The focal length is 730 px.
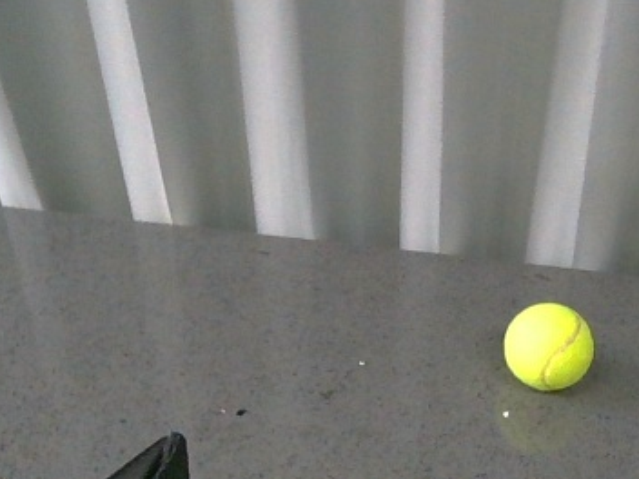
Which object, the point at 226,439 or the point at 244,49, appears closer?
the point at 226,439

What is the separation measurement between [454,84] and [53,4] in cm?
38.7

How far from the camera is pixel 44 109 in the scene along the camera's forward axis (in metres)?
0.808

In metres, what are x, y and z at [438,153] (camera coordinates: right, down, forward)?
(0.113, -0.080, 0.684)

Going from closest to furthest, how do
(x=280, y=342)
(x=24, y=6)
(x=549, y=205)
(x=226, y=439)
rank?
1. (x=226, y=439)
2. (x=280, y=342)
3. (x=549, y=205)
4. (x=24, y=6)

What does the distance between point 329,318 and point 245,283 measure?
10.2 cm

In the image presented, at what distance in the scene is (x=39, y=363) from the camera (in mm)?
582

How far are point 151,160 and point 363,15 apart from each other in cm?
26.6

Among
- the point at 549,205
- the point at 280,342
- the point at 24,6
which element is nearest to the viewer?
the point at 280,342

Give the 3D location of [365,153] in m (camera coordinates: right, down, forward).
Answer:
(0.047, -0.083, 0.718)

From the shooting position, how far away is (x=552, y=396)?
0.521 metres

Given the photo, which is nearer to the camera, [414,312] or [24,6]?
[414,312]

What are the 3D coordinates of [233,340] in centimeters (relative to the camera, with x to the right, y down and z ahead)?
(-6.9, 8.3, 60.4)

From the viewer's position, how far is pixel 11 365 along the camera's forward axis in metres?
0.581

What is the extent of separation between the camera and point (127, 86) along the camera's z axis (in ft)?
2.434

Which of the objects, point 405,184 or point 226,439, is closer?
point 226,439

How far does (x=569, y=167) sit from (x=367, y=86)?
201 mm

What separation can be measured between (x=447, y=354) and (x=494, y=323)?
69 millimetres

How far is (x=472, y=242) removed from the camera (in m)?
0.723

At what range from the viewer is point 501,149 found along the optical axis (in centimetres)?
67.7

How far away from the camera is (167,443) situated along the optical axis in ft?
0.320

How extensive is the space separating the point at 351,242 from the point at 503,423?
12.43 inches

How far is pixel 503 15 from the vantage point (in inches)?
24.58
